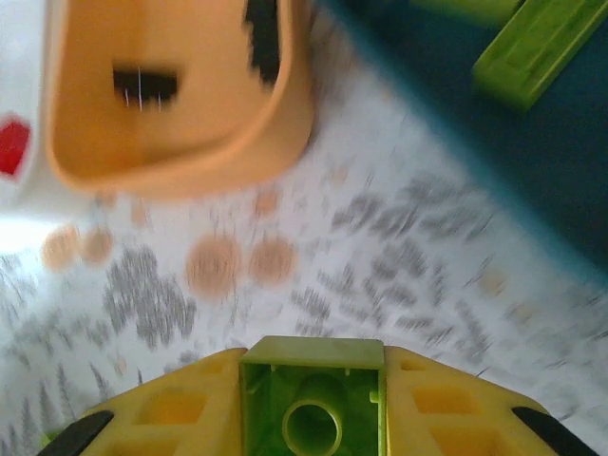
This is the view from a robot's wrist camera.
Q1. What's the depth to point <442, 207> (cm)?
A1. 19.6 cm

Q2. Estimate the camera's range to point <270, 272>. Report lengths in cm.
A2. 22.2 cm

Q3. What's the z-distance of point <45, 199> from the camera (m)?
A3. 0.245 m

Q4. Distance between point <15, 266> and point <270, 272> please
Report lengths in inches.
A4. 9.3 in

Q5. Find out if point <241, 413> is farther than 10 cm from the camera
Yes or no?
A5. No

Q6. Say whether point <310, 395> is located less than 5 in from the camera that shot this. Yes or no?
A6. Yes

